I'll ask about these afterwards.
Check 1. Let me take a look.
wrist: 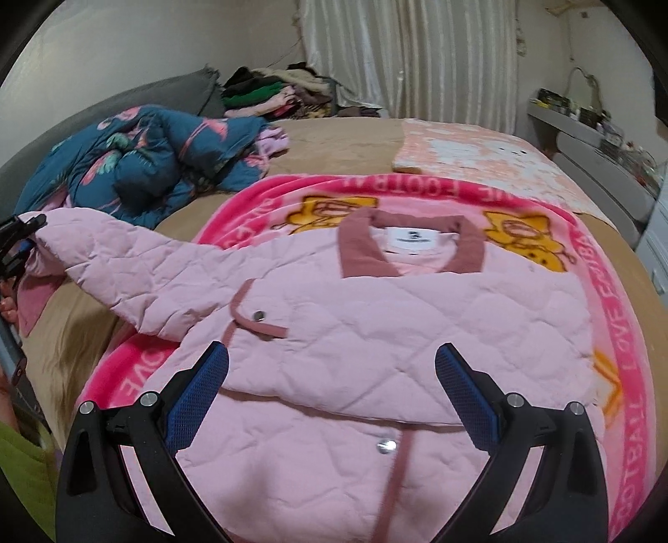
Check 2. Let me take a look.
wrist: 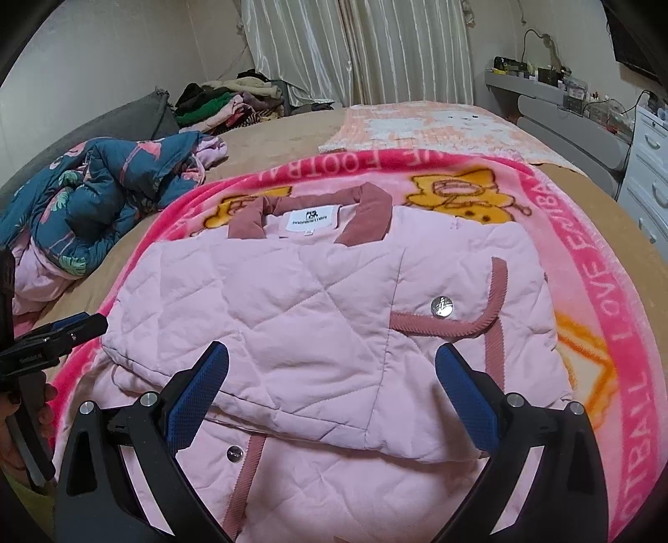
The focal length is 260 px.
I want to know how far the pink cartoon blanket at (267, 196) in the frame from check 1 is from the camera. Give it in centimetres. 59.8 centimeters
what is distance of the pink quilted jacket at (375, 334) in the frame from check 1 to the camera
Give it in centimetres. 24.2 centimeters
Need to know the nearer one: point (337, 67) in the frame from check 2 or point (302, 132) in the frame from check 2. point (302, 132) in the frame from check 2
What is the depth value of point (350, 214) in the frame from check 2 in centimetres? 34.9 centimeters
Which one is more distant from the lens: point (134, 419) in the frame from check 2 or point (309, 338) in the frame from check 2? point (309, 338) in the frame from check 2
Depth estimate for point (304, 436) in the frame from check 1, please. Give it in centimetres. 19.9 centimeters
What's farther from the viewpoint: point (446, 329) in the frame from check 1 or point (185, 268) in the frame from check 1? point (185, 268) in the frame from check 1
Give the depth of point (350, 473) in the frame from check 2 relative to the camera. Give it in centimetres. 13.1 centimeters
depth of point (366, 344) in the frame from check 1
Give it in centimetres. 23.6 centimeters
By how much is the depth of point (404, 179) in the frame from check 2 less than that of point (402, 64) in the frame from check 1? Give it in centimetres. 127.3 centimeters
